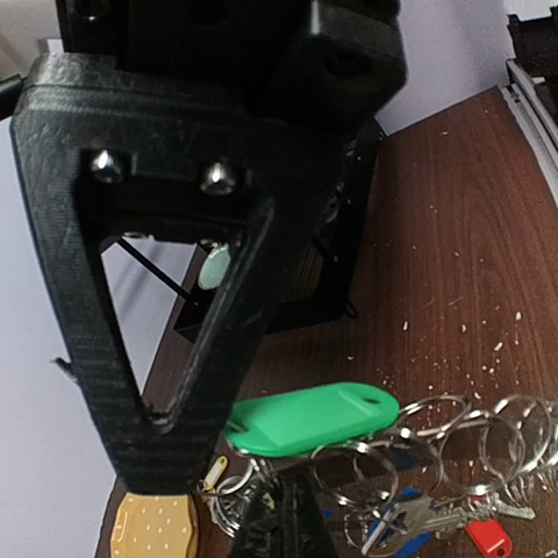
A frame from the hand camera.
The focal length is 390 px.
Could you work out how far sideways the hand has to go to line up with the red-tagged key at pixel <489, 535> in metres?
Right by 0.148 meters

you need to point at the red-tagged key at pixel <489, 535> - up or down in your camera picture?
Down

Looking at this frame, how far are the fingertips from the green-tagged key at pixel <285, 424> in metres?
0.019 meters

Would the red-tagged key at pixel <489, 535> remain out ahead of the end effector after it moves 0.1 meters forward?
No

